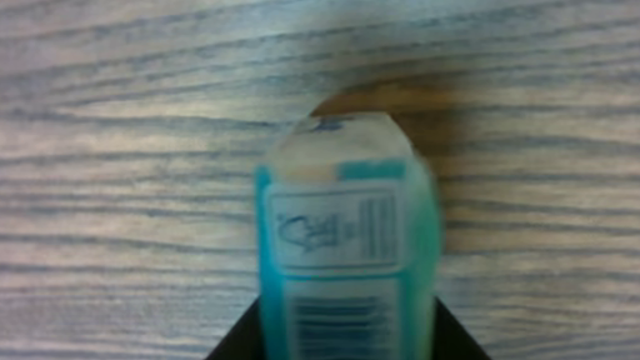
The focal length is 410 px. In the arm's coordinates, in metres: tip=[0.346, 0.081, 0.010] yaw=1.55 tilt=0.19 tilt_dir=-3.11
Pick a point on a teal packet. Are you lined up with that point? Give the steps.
Teal packet: at (345, 185)
Spot straight below the gripper: (362, 267)
Error right in the picture ≈ -0.003 m
Error up in the picture ≈ 0.037 m
Picture right, in the arm's axes = (cos(yaw), sin(yaw)) = (cos(1.55), sin(1.55)) = (0.021, 1.000)
Picture up, in the arm's axes = (-sin(yaw), cos(yaw)) = (-1.000, 0.021)
Move = error right × picture right + error up × picture up = -0.003 × (0.021, 1.000) + 0.037 × (-1.000, 0.021) = (-0.037, -0.002) m
New position = tip + move = (0.346, 0.081) + (-0.037, -0.002) = (0.309, 0.079) m
Distance to move = √((-0.037)² + (-0.002)²) = 0.037 m
Lined up (within 0.02 m)? 0.037 ≥ 0.02, so no
